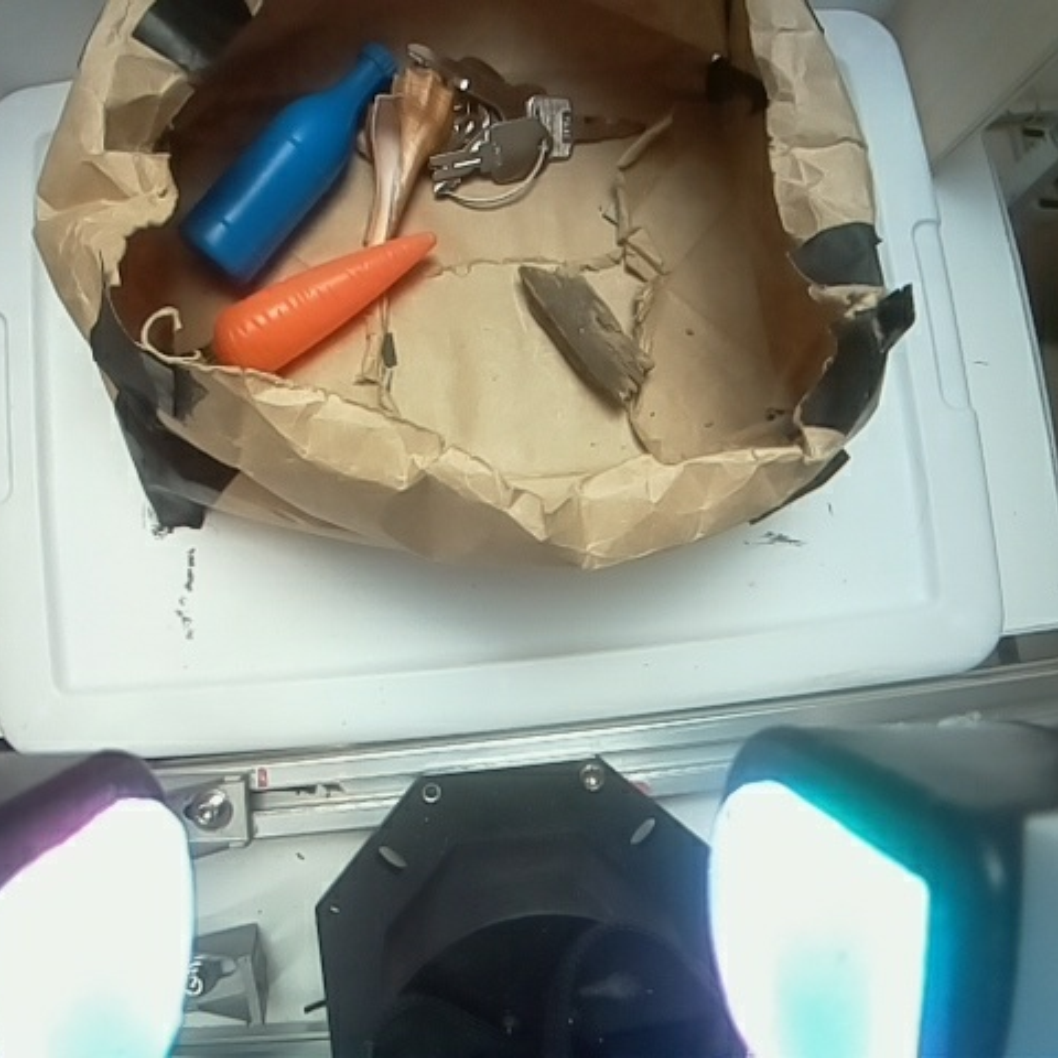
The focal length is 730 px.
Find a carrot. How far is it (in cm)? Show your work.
Location: (322, 303)
Opposite edges: (309, 267), (342, 327)
Size in pixels = √((342 - 309)² + (327 - 267)²) = 68 px
Real size ≈ 2.6 cm
Distance = focal length × real size / size in pixels = 730 × 2.6 / 68 = 27.9 cm
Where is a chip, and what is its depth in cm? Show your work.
Location: (583, 338)
Opposite edges: (534, 268), (636, 395)
Size in pixels = √((636 - 534)² + (395 - 268)²) = 163 px
Real size ≈ 6.6 cm
Distance = focal length × real size / size in pixels = 730 × 6.6 / 163 = 29.6 cm
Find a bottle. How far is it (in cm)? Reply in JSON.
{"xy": [287, 164], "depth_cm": 28.6}
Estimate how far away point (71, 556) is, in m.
0.300
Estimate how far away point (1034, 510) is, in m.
0.294
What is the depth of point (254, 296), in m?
0.284
